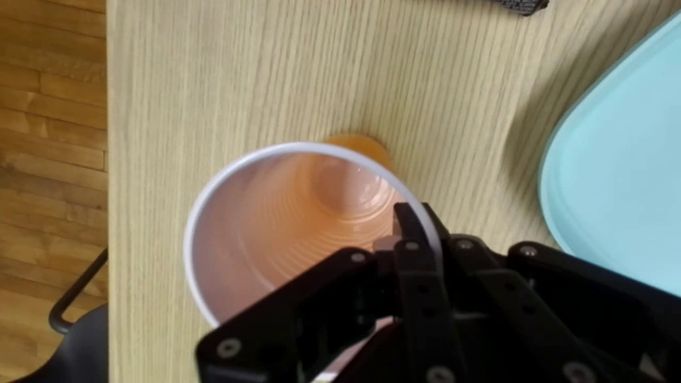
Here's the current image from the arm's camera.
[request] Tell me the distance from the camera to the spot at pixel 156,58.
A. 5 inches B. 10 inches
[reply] B
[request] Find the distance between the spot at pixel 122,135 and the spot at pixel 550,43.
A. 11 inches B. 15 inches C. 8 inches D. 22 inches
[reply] A
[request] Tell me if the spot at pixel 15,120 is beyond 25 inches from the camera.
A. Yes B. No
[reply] A
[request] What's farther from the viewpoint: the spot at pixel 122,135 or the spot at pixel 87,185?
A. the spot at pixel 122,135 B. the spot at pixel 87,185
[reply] B
